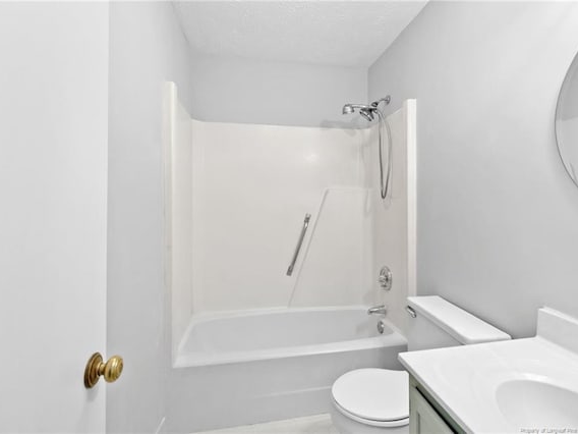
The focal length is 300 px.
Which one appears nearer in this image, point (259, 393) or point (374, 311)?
point (259, 393)

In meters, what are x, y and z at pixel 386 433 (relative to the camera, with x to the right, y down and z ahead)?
(0.40, 0.88, 1.22)

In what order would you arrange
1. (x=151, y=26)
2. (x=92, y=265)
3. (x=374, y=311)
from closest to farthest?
(x=92, y=265) → (x=151, y=26) → (x=374, y=311)

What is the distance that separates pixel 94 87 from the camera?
2.10 ft

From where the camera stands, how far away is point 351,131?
2607 millimetres

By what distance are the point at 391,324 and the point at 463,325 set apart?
36.8 inches

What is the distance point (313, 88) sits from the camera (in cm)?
257

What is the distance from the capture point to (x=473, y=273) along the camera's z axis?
1.37 meters

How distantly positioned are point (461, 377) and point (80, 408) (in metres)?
0.88

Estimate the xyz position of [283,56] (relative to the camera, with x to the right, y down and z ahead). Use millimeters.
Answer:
(-40, -1277, 2423)

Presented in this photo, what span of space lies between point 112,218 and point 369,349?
1.55 metres

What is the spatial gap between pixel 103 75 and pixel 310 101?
6.89 ft

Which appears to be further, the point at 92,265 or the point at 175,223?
the point at 175,223

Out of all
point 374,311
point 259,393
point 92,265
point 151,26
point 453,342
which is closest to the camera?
point 92,265

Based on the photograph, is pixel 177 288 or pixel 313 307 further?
pixel 313 307

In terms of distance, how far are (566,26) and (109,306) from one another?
5.81ft

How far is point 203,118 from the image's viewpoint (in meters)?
2.44

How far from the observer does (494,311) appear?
125 cm

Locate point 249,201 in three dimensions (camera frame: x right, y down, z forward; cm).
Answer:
(-31, -13, 250)

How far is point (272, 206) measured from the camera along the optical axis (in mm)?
2525

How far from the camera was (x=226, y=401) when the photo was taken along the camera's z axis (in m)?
1.74

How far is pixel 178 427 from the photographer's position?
170 centimetres

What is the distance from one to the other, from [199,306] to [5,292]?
213cm
